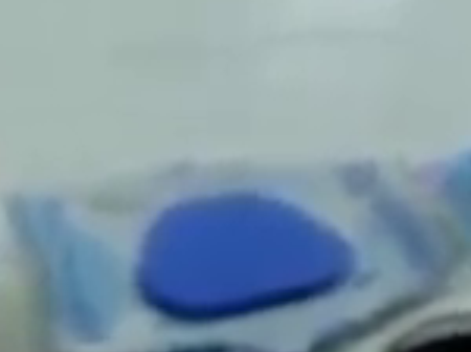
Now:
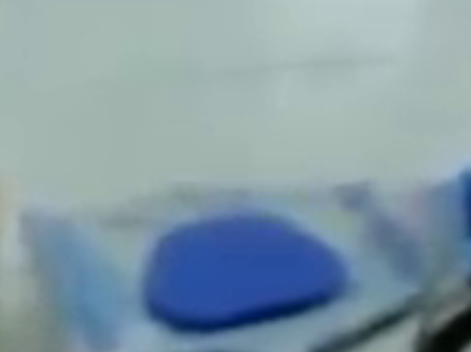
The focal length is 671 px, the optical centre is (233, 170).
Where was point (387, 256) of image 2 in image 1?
[396, 240]
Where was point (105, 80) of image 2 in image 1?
[99, 54]
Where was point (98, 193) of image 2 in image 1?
[90, 171]
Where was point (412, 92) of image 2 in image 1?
[417, 71]
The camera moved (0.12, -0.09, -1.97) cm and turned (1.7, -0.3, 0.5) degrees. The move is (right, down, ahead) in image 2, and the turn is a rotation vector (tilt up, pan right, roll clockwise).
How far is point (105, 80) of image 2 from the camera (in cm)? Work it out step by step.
Match in image 1: (99, 54)
Lens distortion: small
Corrected for the turn = (99, 54) rotated by (-1.7, 0.3, -0.5) degrees = (102, 76)
Disparity in y = 76 − 80 = -4 px, too small to triangulate
Estimated depth ≈ 53.0 cm
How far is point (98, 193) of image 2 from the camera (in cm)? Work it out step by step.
Match in image 1: (90, 171)
Lens distortion: small
Corrected for the turn = (90, 171) rotated by (-1.7, 0.3, -0.5) degrees = (94, 192)
Disparity in x = 94 − 98 = -4 px, too small to triangulate
Estimated depth ≈ 39.5 cm
